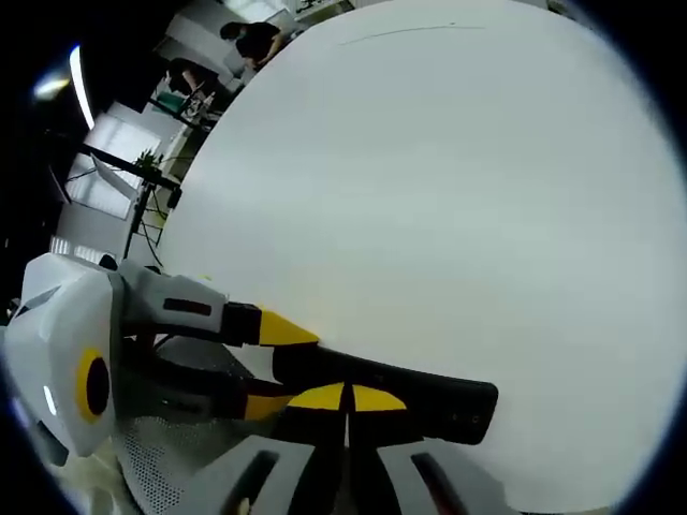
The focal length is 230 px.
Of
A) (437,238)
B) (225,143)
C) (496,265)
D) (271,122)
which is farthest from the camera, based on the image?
(225,143)

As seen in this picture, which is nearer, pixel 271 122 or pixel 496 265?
pixel 496 265

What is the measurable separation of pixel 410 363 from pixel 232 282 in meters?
0.20

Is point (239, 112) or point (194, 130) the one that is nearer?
point (239, 112)

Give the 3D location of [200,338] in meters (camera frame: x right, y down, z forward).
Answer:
(-0.079, 0.034, 0.102)

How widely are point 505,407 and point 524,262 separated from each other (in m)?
0.08

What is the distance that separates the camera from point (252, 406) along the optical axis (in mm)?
117

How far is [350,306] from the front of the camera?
15.1cm

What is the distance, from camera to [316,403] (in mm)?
81

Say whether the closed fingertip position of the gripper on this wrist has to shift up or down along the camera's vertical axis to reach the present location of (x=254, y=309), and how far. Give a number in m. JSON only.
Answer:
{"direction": "up", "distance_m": 0.036}

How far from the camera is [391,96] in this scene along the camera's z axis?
17.6 cm

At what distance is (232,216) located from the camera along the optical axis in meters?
0.26

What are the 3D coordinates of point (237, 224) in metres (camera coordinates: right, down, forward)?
(-0.130, -0.062, 0.247)

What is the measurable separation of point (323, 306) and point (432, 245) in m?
0.09

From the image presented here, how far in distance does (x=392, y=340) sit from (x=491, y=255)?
0.257ft

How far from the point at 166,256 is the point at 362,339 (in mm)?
512

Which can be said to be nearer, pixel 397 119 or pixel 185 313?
pixel 185 313

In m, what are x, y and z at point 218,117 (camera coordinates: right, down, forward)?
(-1.134, -1.415, 1.414)

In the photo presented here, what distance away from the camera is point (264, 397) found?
4.84 inches

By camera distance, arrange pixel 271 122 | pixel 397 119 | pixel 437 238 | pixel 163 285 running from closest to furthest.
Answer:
1. pixel 163 285
2. pixel 437 238
3. pixel 397 119
4. pixel 271 122

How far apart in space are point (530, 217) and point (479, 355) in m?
0.09

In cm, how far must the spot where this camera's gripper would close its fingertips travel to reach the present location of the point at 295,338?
4.6

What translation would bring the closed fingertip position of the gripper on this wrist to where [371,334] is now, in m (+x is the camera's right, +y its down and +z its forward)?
(0.005, -0.018, 0.011)

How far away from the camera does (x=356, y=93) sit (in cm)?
20.2

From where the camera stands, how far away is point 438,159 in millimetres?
140

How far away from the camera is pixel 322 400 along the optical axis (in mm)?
84

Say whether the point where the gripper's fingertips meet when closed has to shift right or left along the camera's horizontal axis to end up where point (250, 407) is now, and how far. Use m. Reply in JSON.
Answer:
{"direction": "left", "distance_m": 0.071}
